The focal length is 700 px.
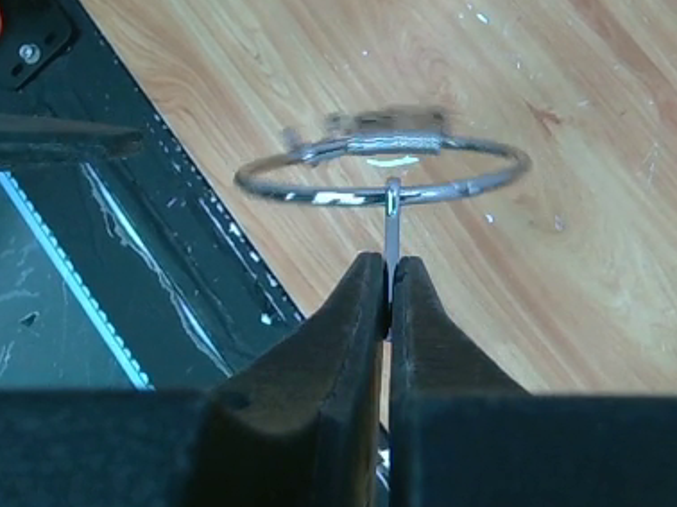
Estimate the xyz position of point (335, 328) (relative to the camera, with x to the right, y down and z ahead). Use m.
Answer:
(0.000, 0.011, 0.103)

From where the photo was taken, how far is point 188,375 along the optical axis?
1.649 feet

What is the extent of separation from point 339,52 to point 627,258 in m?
0.225

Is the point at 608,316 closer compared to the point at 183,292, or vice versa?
the point at 608,316

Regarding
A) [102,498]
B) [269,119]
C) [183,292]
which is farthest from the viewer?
[183,292]

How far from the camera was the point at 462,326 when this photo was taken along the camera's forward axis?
44.1 centimetres

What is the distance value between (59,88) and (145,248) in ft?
0.440

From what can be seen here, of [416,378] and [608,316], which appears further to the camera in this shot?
[608,316]

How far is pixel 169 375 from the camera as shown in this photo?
1.666ft

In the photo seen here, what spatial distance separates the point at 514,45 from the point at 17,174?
0.369 meters

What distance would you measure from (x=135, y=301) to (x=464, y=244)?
235 millimetres

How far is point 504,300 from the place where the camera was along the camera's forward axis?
432mm

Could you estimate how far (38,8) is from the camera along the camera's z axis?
1.678ft

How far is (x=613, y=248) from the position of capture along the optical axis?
1.336 feet

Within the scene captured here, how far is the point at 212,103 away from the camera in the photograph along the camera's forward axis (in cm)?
48.3

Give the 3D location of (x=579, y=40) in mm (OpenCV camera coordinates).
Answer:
(147, -130, 402)

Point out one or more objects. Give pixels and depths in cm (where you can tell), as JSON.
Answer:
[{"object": "keyring", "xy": [384, 165]}, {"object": "table", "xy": [624, 115], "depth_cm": 39.8}]

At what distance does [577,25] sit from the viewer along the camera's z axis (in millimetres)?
401
